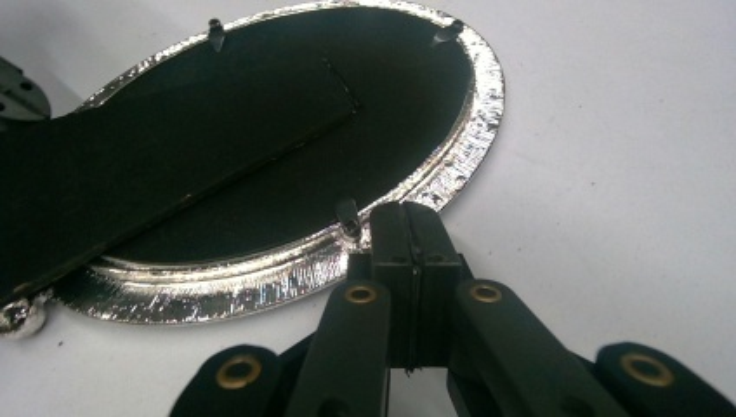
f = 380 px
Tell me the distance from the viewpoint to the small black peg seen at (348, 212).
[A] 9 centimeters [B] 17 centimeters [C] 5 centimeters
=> A
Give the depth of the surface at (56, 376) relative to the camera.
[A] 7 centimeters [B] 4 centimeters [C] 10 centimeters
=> C
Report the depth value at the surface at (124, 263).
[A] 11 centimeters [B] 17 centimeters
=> A
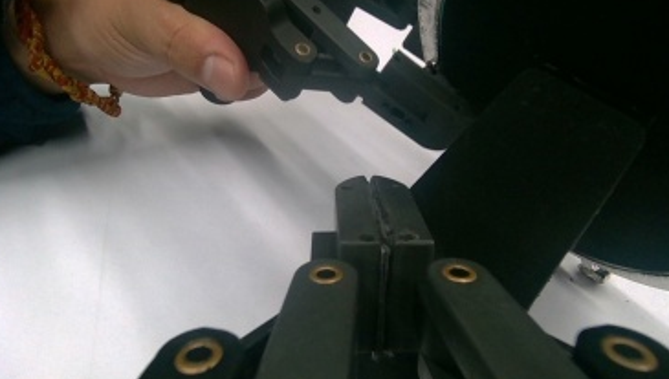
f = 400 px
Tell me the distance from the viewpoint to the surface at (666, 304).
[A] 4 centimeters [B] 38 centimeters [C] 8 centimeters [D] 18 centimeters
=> D
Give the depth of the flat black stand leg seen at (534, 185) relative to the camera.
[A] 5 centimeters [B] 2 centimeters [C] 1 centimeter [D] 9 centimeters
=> D
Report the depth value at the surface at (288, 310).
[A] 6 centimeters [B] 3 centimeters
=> A
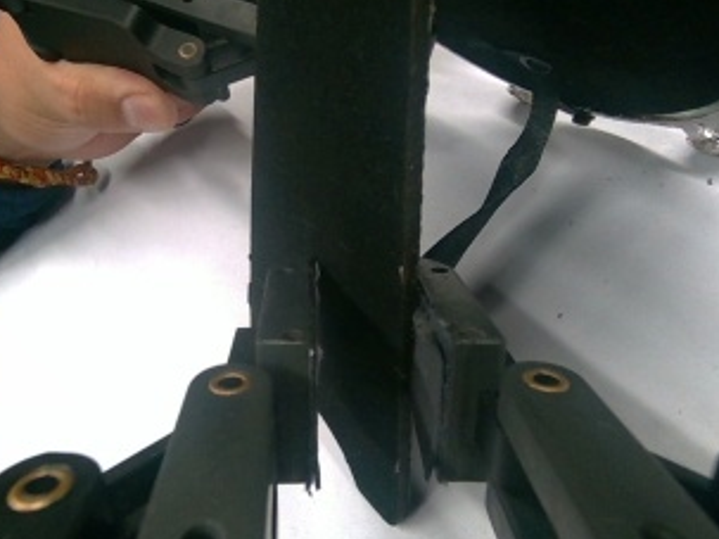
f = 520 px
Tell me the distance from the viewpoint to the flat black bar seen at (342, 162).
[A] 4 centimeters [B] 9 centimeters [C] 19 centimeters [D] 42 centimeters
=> B
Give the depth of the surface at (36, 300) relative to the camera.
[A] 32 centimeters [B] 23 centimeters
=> B
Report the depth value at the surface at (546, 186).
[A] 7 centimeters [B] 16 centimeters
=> B
